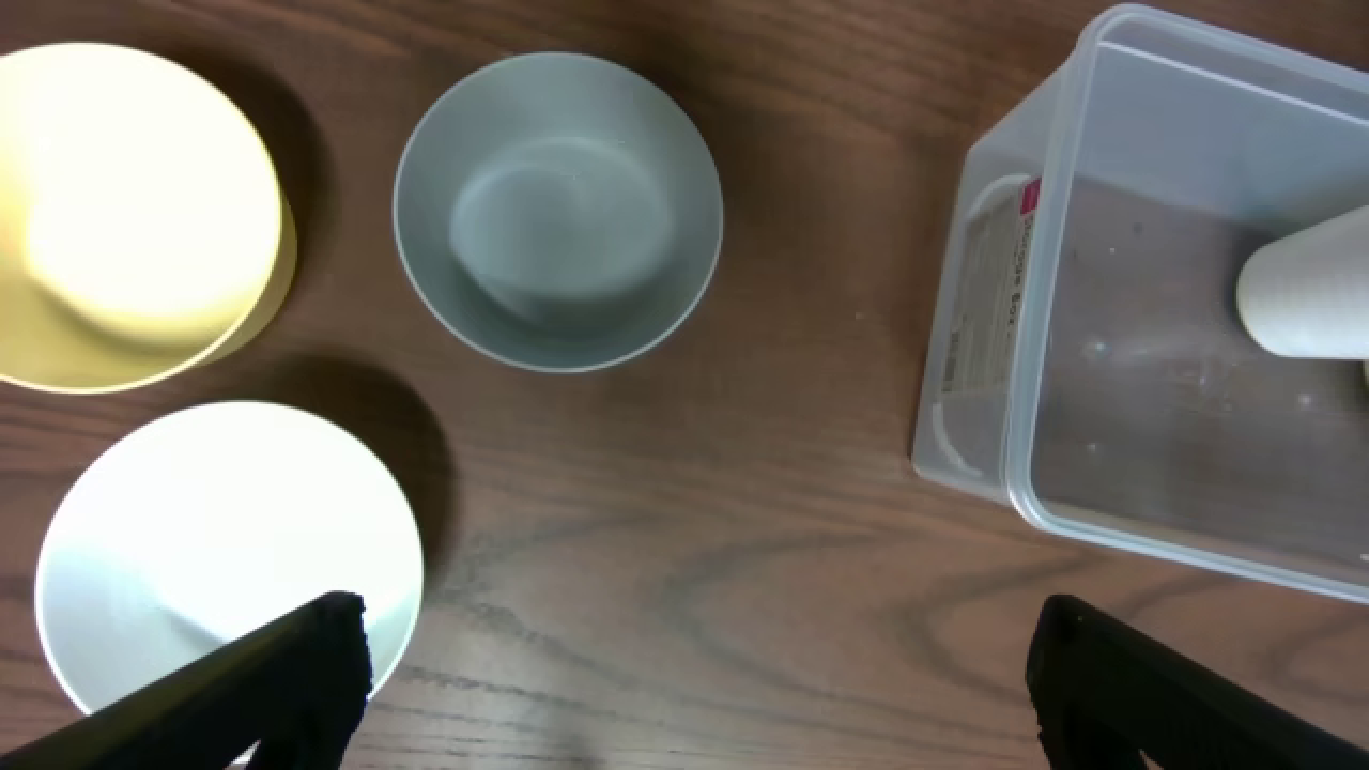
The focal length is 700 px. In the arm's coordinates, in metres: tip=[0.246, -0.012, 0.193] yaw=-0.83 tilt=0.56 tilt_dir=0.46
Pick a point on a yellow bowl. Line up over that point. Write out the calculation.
Yellow bowl: pixel (144, 210)
Going straight down, the gripper lands at: (605, 503)
Gap right in the image ≈ -0.185 m
Gap up in the image ≈ 0.116 m
Image right, in the arm's axes = (cos(yaw), sin(yaw)) = (cos(-0.83), sin(-0.83)) = (0.675, -0.738)
Image up, in the arm's axes = (-sin(yaw), cos(yaw)) = (0.738, 0.675)
Move = gap right × image right + gap up × image up = -0.185 × (0.675, -0.738) + 0.116 × (0.738, 0.675) = (-0.039, 0.215) m
New position = tip + move = (0.246, -0.012) + (-0.039, 0.215) = (0.207, 0.203) m
Length of the move = √((-0.039)² + 0.215²) = 0.219 m
Already lined up (within 0.02 m)? 0.219 ≥ 0.02, so no
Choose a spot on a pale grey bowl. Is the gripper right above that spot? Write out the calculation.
Pale grey bowl: pixel (559, 191)
Going straight down, the gripper lands at: (605, 503)
Gap right in the image ≈ -0.022 m
Gap up in the image ≈ 0.133 m
Image right, in the arm's axes = (cos(yaw), sin(yaw)) = (cos(-0.83), sin(-0.83)) = (0.675, -0.738)
Image up, in the arm's axes = (-sin(yaw), cos(yaw)) = (0.738, 0.675)
Move = gap right × image right + gap up × image up = -0.022 × (0.675, -0.738) + 0.133 × (0.738, 0.675) = (0.083, 0.106) m
New position = tip + move = (0.246, -0.012) + (0.083, 0.106) = (0.329, 0.094) m
Length of the move = √(0.083² + 0.106²) = 0.135 m
Lined up (within 0.02 m)? 0.135 ≥ 0.02, so no
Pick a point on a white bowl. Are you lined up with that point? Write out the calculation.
White bowl: pixel (236, 514)
Going straight down, the gripper lands at: (605, 503)
Gap right in the image ≈ -0.146 m
Gap up in the image ≈ -0.004 m
Image right, in the arm's axes = (cos(yaw), sin(yaw)) = (cos(-0.83), sin(-0.83)) = (0.675, -0.738)
Image up, in the arm's axes = (-sin(yaw), cos(yaw)) = (0.738, 0.675)
Move = gap right × image right + gap up × image up = -0.146 × (0.675, -0.738) + (-0.004) × (0.738, 0.675) = (-0.102, 0.105) m
New position = tip + move = (0.246, -0.012) + (-0.102, 0.105) = (0.144, 0.093) m
Length of the move = √((-0.102)² + 0.105²) = 0.146 m
Lined up (within 0.02 m)? 0.146 ≥ 0.02, so no
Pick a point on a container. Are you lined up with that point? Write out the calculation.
Container: pixel (1166, 441)
Going straight down, the gripper lands at: (605, 503)
Gap right in the image ≈ 0.273 m
Gap up in the image ≈ 0.027 m
Image right, in the arm's axes = (cos(yaw), sin(yaw)) = (cos(-0.83), sin(-0.83)) = (0.675, -0.738)
Image up, in the arm's axes = (-sin(yaw), cos(yaw)) = (0.738, 0.675)
Move = gap right × image right + gap up × image up = 0.273 × (0.675, -0.738) + 0.027 × (0.738, 0.675) = (0.204, -0.183) m
New position = tip + move = (0.246, -0.012) + (0.204, -0.183) = (0.450, -0.195) m
Length of the move = √(0.204² + (-0.183)²) = 0.274 m
Lined up (within 0.02 m)? 0.274 ≥ 0.02, so no
